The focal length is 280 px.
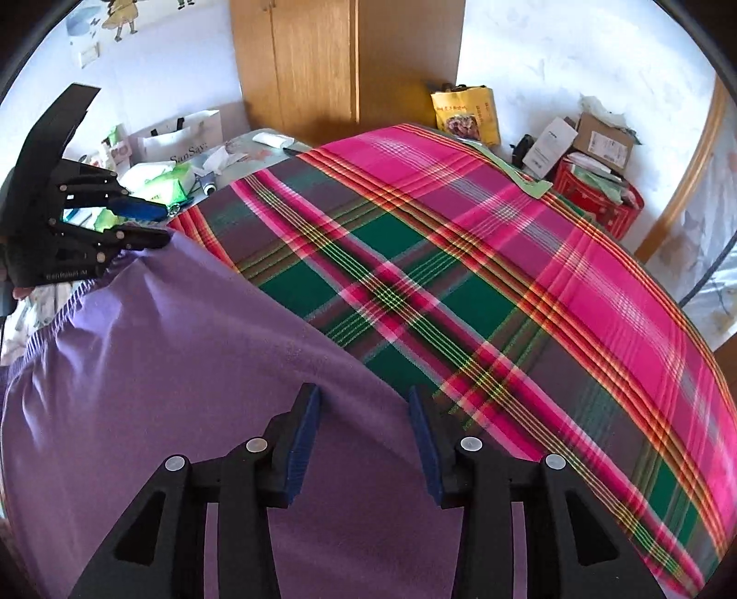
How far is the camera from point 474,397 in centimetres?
12.9

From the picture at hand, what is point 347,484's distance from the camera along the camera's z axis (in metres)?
0.104

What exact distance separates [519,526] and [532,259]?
172mm

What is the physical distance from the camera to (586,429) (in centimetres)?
11.4

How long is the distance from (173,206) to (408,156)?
17.65 inches

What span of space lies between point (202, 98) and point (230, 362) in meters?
1.475

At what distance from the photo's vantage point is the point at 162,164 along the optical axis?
389 mm

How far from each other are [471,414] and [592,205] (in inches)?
32.15

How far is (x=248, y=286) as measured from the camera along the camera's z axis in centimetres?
15.4

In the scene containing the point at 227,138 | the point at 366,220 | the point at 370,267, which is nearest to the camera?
the point at 370,267

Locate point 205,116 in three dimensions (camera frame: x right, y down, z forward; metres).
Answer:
(-0.691, -0.849, 0.834)

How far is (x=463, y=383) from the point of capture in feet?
0.436

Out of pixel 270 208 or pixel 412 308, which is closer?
pixel 412 308

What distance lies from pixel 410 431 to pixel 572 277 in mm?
167

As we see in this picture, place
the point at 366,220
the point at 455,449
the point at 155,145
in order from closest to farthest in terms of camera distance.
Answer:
the point at 455,449, the point at 366,220, the point at 155,145

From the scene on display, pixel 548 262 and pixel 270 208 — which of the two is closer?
pixel 548 262

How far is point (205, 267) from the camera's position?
16.4cm

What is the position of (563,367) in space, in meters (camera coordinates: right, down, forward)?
(0.113, 0.029, 0.135)

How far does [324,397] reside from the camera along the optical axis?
121 mm

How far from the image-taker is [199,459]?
0.340ft

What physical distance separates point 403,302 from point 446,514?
112 millimetres

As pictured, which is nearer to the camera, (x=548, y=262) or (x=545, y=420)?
(x=545, y=420)

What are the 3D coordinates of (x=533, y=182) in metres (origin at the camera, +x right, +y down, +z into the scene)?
(0.172, -0.140, 0.236)
